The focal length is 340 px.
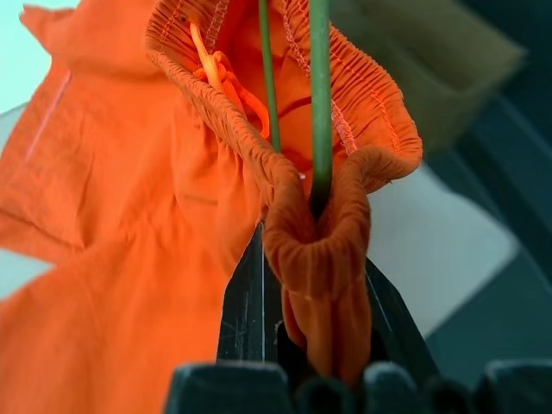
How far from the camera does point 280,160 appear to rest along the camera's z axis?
0.070 m

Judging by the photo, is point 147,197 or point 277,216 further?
point 147,197

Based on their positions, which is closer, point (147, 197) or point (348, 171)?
point (348, 171)

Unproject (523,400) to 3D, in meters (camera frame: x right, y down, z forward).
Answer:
(0.035, 0.027, 0.047)

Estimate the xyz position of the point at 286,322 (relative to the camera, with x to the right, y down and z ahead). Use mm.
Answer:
(3, 21, 60)

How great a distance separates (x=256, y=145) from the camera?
0.075m

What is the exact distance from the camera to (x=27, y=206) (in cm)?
26.4

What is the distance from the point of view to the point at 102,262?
23.6 centimetres

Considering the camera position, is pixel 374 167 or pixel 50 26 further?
pixel 50 26

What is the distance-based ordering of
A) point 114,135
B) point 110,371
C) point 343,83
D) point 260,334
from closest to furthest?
point 260,334
point 343,83
point 110,371
point 114,135

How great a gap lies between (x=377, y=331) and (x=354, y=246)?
1.7 cm

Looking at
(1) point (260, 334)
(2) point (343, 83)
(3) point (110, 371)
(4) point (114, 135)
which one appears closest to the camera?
(1) point (260, 334)

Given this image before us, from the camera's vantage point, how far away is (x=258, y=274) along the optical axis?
69mm

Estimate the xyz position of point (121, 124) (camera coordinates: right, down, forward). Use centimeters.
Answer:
(-12.8, -6.8, 28.8)

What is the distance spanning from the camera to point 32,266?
10.02 inches

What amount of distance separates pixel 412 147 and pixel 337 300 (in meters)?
0.065

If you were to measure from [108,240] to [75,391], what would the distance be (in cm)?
9.6

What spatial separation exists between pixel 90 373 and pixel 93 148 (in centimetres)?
17.1

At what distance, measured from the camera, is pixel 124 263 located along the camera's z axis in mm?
235

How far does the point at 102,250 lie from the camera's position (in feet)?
0.787

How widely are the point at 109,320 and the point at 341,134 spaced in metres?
0.189

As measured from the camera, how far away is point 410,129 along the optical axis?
10.9cm

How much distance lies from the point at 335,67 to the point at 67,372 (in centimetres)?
22.8
